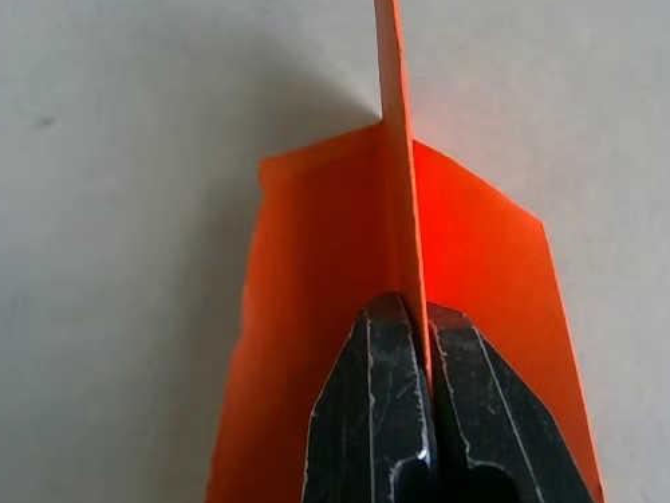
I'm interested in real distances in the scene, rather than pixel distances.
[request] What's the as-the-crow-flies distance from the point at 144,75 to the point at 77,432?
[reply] about 96mm
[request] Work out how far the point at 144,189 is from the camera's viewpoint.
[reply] about 134mm
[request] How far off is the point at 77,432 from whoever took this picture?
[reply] about 108mm
